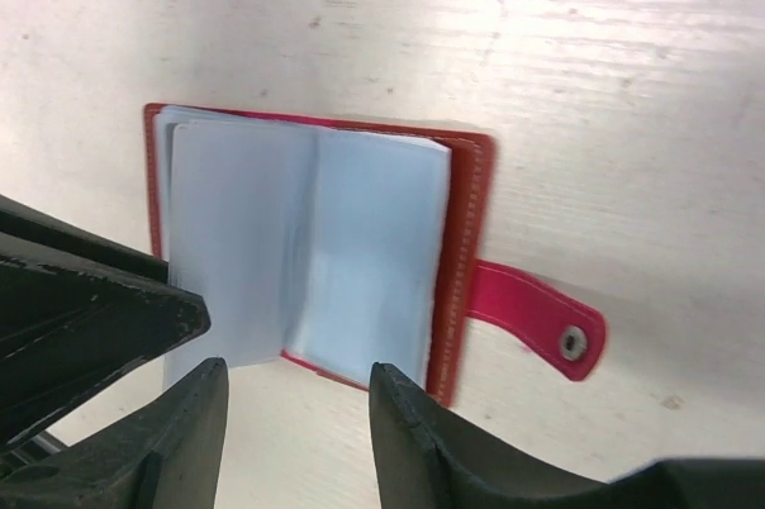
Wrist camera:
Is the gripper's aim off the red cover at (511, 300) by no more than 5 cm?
No
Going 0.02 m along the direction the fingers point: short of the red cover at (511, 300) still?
Yes
